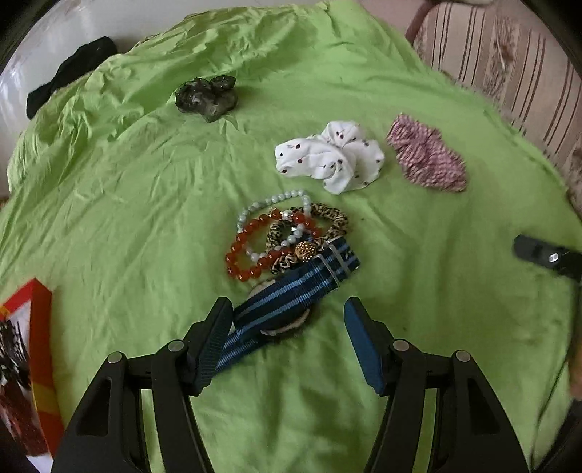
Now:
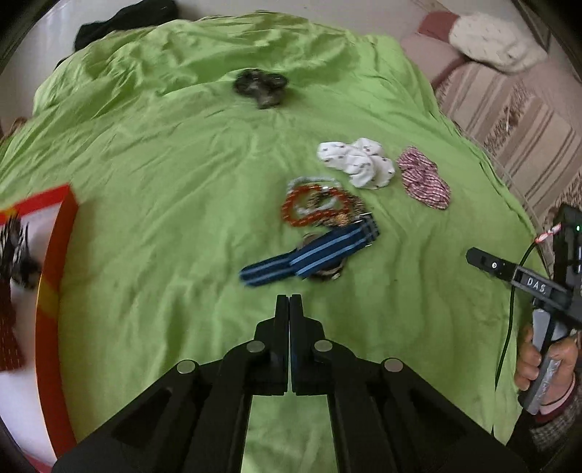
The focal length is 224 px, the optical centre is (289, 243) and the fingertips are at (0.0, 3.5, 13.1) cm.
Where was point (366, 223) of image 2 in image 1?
[331, 257]
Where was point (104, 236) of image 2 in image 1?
[70, 327]
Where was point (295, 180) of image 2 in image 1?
[247, 210]
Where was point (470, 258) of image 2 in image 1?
[518, 253]
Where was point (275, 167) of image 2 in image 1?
[221, 198]
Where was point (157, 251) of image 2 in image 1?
[111, 343]
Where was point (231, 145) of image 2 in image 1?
[174, 181]
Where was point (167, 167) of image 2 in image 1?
[113, 233]
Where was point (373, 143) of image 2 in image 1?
[347, 126]
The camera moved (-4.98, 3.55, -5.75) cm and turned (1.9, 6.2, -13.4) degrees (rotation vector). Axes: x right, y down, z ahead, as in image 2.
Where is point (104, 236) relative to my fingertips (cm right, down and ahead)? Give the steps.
Match in image 1: (70, 327)
Lens distortion: too large to triangulate
Depth ≈ 14.4 cm
Right of the camera ≈ -16.0 cm
Down from the camera ≈ -0.6 cm
Offset = (right, down, depth) - fingertips = (-16.0, -0.6, 14.4) - (0.0, 3.5, 13.1) = (-16.0, -4.1, 1.3) cm
Between the fingers? no
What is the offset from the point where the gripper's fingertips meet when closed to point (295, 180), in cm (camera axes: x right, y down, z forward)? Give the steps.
Match in image 1: (247, 210)
Lens distortion: small
With the camera's turn undone = (247, 210) rotated by (-1.9, -6.2, 13.4) degrees = (230, 205)
Shift in x = 230 - 295 = -65 px
Pixels from centre = 230 - 289 = -59 px
Depth = (focal length * move right - pixels from centre * move ahead) / shift = (224 * (-4.98) - (-59) * (-5.75)) / (-65) = (-1115.52 - 339.25) / (-65) = -1454.77 / (-65) = 22.4 cm
Right of the camera ≈ 0.6 cm
Down from the camera ≈ -6.5 cm
Offset = (right, down, depth) - fingertips = (0.6, -6.5, 22.4) - (0.0, 3.5, 13.1) = (0.6, -10.0, 9.3) cm
Between the fingers? no
